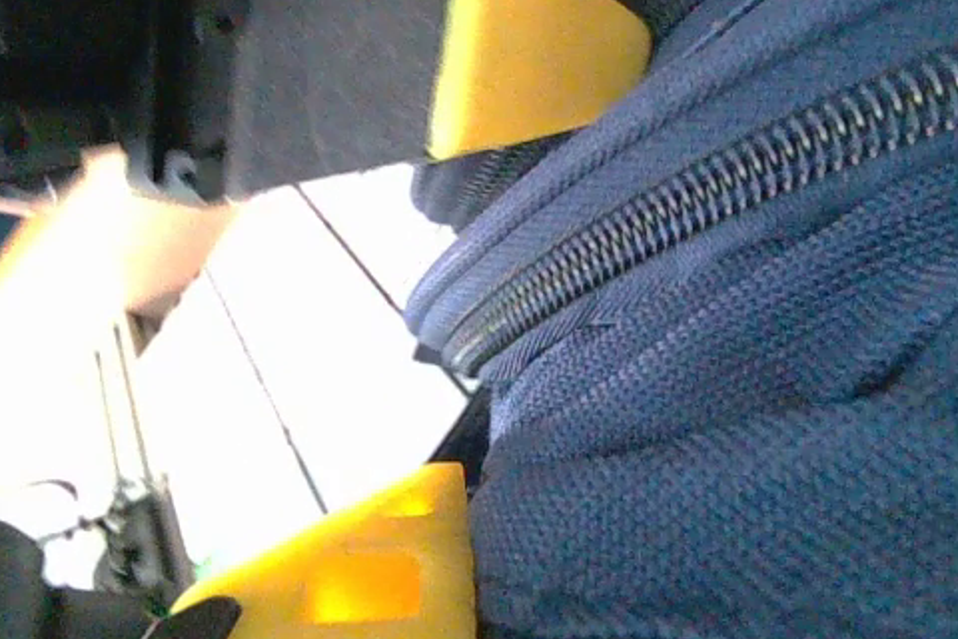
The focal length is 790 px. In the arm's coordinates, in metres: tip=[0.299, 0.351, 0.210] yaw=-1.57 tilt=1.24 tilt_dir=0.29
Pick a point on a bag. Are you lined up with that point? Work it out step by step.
Bag: at (775, 322)
Spot straight below the gripper: below the picture
Error right in the picture: about 0.040 m
Error up in the picture: about 0.009 m
Picture right, in the arm's axes = (cos(yaw), sin(yaw)) = (cos(-1.57), sin(-1.57)) = (0.001, -1.000)
Picture up, in the arm's axes = (-sin(yaw), cos(yaw)) = (1.000, 0.001)
Move = error right * picture right + error up * picture up = 0.040 * (0.001, -1.000) + 0.009 * (1.000, 0.001) = (0.009, -0.040) m
Target = tip + move = (0.299, 0.351) + (0.009, -0.040) = (0.308, 0.311) m
Length of the move = sqrt(0.009^2 + (-0.040)^2) = 0.041 m
Lined up (within 0.02 m)? 0.041 >= 0.02, so no
